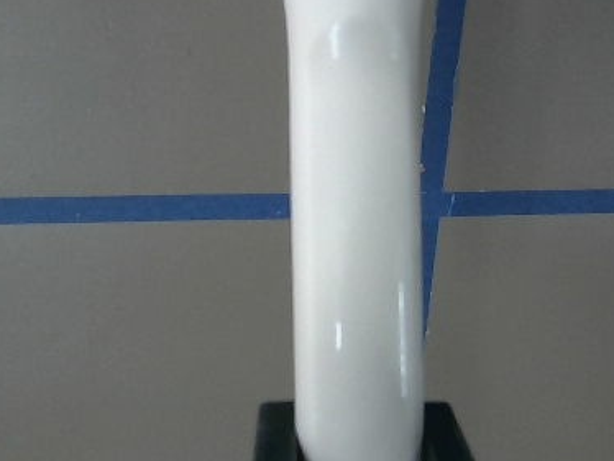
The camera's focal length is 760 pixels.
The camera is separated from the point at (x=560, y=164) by 28.0 centimetres.
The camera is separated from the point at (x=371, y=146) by 13.7 centimetres.
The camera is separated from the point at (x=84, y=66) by 24.4 centimetres.
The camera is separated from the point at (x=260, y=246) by 27.9 centimetres.
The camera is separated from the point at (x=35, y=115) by 24.8 centimetres.
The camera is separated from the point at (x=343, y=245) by 13.9 centimetres.
